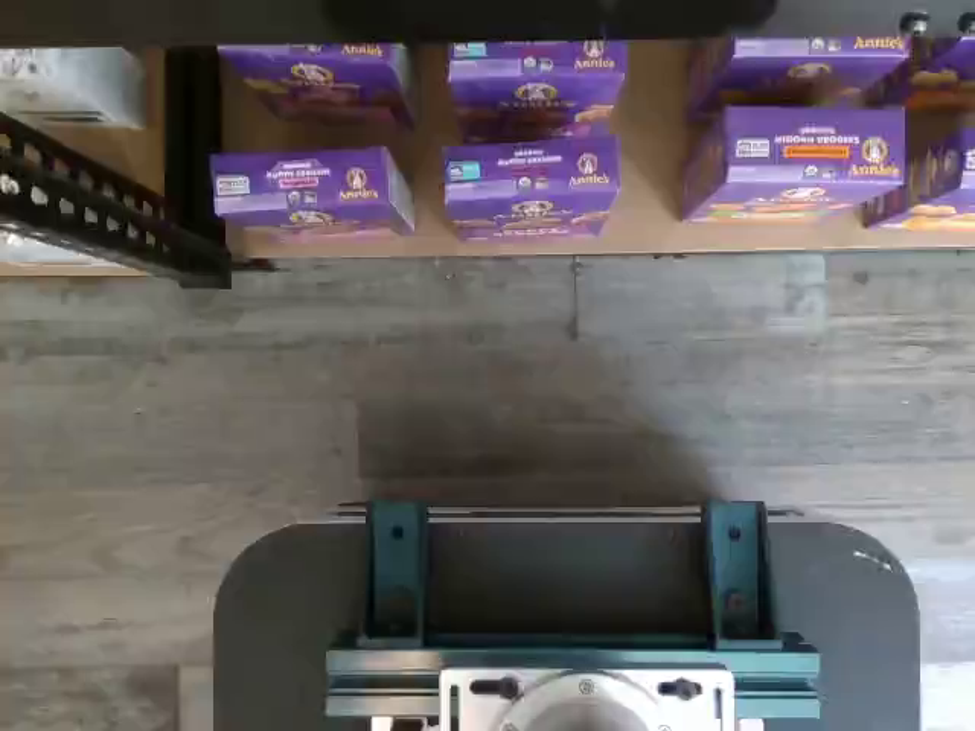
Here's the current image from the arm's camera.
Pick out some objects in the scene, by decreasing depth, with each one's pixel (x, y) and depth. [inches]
white box: [15, 248]; 33.5 in
purple snack box: [328, 82]; 31.0 in
purple snack box: [939, 73]; 31.0 in
white box: [73, 86]; 30.6 in
purple snack box: [722, 70]; 30.3 in
purple snack box: [939, 191]; 30.2 in
purple snack box: [500, 92]; 29.7 in
purple snack box: [352, 191]; 28.5 in
purple snack box: [569, 186]; 28.4 in
purple snack box: [788, 163]; 28.1 in
black metal shelf frame: [52, 194]; 24.5 in

